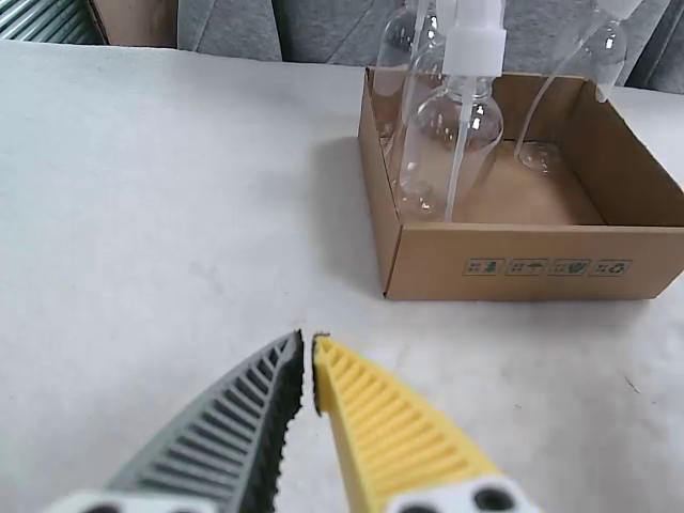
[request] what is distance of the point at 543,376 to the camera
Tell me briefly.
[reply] Estimated at 23.2 centimetres.
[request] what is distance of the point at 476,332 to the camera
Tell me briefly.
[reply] Estimated at 24.7 centimetres.
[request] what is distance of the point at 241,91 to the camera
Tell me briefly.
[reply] Estimated at 40.1 centimetres.
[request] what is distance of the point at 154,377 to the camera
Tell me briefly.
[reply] Estimated at 21.8 centimetres.
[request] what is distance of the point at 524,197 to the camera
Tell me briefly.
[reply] Estimated at 32.5 centimetres.
